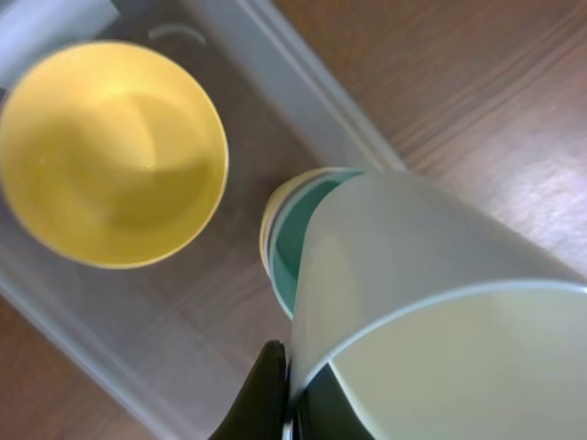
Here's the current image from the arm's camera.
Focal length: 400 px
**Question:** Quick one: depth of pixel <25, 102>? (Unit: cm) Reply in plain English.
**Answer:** Looks like 21.5 cm.

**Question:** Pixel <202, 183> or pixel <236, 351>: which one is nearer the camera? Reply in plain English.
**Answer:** Pixel <202, 183> is the nearer one.

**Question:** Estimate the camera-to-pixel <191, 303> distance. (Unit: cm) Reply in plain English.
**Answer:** It's roughly 29.8 cm from the lens.

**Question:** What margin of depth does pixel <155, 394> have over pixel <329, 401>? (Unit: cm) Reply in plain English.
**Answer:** by 23.8 cm

